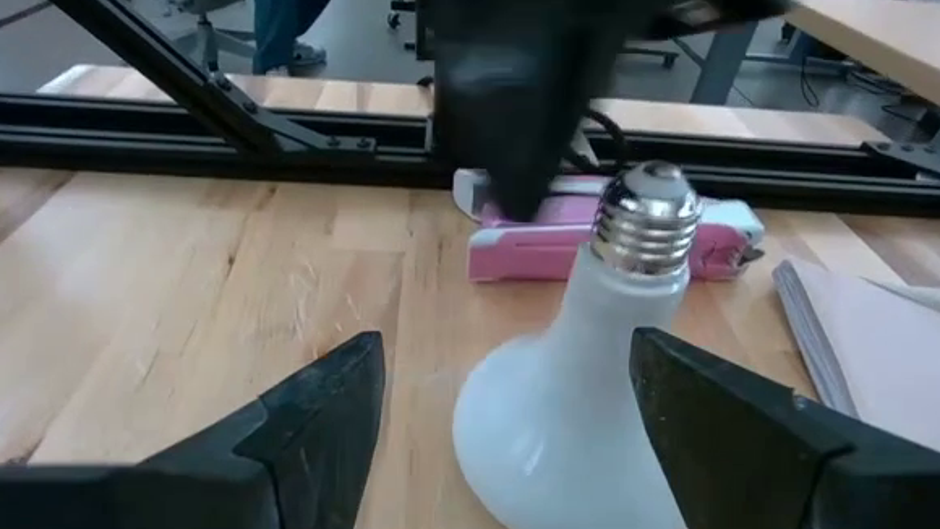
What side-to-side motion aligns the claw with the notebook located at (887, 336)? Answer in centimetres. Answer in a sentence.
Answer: To line the gripper up with the notebook located at (887, 336), it needs to move 21.5 centimetres to the right.
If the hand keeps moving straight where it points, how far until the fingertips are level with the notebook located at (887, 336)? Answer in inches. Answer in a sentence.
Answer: To be level with the notebook located at (887, 336), the gripper must still advance 5.9 inches.
